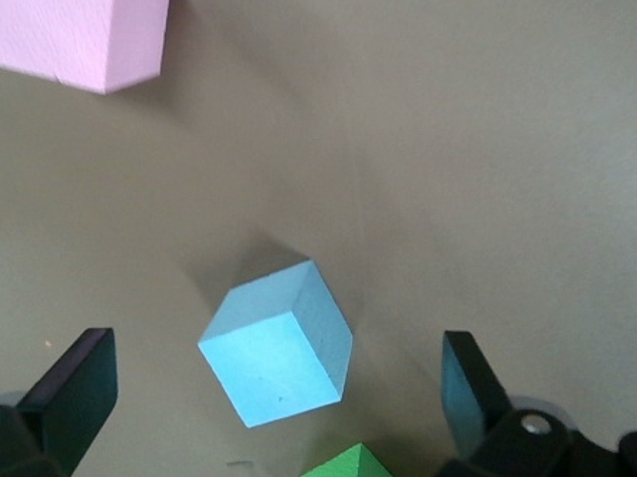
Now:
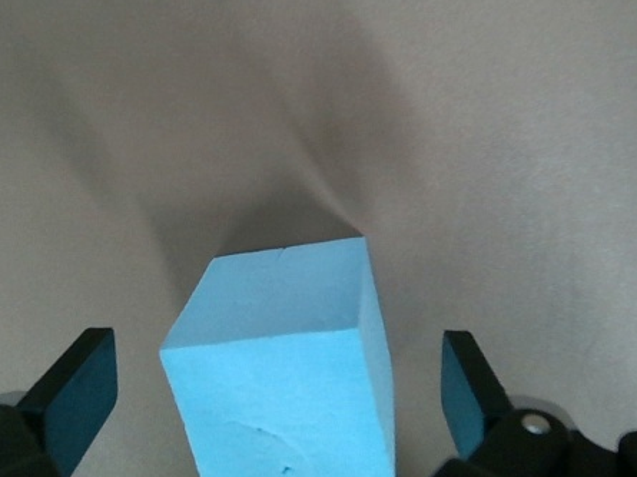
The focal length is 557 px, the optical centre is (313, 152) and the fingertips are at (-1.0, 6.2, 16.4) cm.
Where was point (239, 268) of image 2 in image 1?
[242, 292]
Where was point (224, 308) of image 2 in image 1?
[231, 315]
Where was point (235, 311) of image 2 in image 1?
[236, 316]
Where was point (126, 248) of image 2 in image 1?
[178, 294]
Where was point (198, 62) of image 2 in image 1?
[192, 180]
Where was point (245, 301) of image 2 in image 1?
[242, 308]
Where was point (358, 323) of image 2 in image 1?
[294, 308]
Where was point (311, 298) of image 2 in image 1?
[274, 301]
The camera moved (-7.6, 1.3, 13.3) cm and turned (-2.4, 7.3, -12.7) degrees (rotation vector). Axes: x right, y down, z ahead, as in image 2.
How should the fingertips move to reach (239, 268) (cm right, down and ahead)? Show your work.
Same point in image 1: (242, 292)
Lens distortion: small
Without the rotation = (242, 292) rotated by (2.4, -7.3, 12.7) degrees = (142, 244)
Disparity in x = 142 − 239 = -97 px
Pixels from centre = 142 − 313 = -171 px
Depth = (focal length × move right − pixels from centre × move ahead) ÷ disparity = (557 × (-7.6) − (-171) × 13.3) ÷ (-97) = (-4233.2 − (-2274.3)) ÷ (-97) = -1958.9 ÷ (-97) = 20.2 cm
Right of the camera = (x − centre x) × depth ÷ focal length = (239 − 313) × 20.2 ÷ 557 = -2.7 cm
Down from the camera = (y − centre y) × depth ÷ focal length = (268 − 152) × 20.2 ÷ 557 = 4.2 cm
From the fingertips = (right, down, depth) − fingertips = (-2.7, 4.2, 20.2) − (-1.0, 6.2, 16.4) = (-1.7, -2.0, 3.8) cm
Would the fingertips close on that exact spot? no
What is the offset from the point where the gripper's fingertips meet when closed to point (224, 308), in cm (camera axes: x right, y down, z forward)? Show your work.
Same point in image 1: (231, 315)
Lens distortion: small
Without the rotation = (231, 315) rotated by (2.4, -7.3, 12.7) degrees = (126, 264)
Disparity in x = 126 − 224 = -98 px
Pixels from centre = 126 − 313 = -187 px
Depth = (focal length × move right − pixels from centre × move ahead) ÷ disparity = (557 × (-7.6) − (-187) × 13.3) ÷ (-98) = (-4233.2 − (-2487.1)) ÷ (-98) = -1746.1 ÷ (-98) = 17.8 cm
Right of the camera = (x − centre x) × depth ÷ focal length = (224 − 313) × 17.8 ÷ 557 = -2.8 cm
Down from the camera = (y − centre y) × depth ÷ focal length = (308 − 152) × 17.8 ÷ 557 = 5.0 cm
From the fingertips = (right, down, depth) − fingertips = (-2.8, 5.0, 17.8) − (-1.0, 6.2, 16.4) = (-1.8, -1.2, 1.4) cm
Would the fingertips close on that exact spot? maybe
